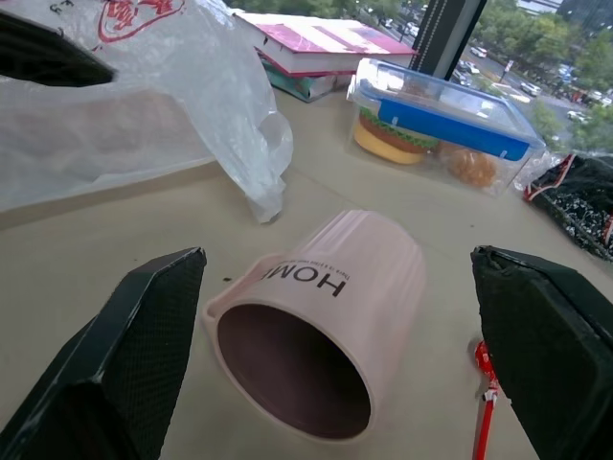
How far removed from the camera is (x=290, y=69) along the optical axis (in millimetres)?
442

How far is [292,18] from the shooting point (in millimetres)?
540

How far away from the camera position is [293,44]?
443 millimetres

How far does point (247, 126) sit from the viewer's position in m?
0.26

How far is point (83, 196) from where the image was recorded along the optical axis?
24.8cm

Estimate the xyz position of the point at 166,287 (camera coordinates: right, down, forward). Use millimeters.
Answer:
(-27, 12, 76)

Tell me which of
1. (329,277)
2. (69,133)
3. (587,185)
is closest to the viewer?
(329,277)

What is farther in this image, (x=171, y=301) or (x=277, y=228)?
(x=277, y=228)

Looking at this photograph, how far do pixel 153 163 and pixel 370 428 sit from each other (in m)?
0.23

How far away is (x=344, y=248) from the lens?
176 mm

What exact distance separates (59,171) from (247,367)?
18.7 cm

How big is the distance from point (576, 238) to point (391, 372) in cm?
35.2

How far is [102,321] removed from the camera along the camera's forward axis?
6.2 centimetres

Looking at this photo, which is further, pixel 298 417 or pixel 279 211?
pixel 279 211

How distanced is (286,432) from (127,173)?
20.7 centimetres

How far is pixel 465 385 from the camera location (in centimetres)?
20.9

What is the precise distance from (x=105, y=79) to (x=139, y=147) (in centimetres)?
9.9

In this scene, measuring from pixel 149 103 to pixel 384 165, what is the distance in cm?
24.9

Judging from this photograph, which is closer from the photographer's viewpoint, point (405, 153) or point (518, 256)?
point (518, 256)

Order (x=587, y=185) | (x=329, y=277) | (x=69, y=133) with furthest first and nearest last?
(x=587, y=185), (x=69, y=133), (x=329, y=277)

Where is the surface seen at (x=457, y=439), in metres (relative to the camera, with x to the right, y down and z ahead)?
(0.076, 0.102, 0.183)

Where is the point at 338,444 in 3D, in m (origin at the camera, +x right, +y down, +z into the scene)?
(0.016, 0.094, 0.166)

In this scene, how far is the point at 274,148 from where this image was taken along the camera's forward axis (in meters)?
0.28
